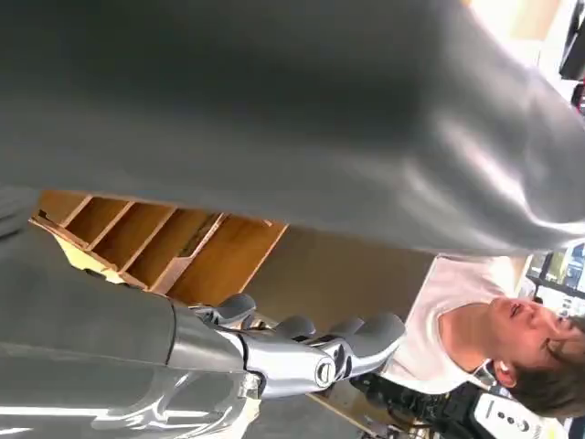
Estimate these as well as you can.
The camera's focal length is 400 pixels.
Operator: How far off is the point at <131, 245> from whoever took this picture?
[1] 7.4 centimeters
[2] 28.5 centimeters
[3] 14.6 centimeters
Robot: [2] 28.5 centimeters
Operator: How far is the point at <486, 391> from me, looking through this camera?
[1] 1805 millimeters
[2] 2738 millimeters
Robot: [1] 1805 millimeters
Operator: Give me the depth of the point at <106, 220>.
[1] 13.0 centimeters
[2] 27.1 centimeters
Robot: [2] 27.1 centimeters
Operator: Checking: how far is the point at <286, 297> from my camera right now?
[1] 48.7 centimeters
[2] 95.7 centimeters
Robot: [1] 48.7 centimeters
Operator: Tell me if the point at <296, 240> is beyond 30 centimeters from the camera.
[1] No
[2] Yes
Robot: [2] Yes
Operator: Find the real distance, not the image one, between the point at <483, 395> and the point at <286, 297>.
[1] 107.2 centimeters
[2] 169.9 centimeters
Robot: [2] 169.9 centimeters
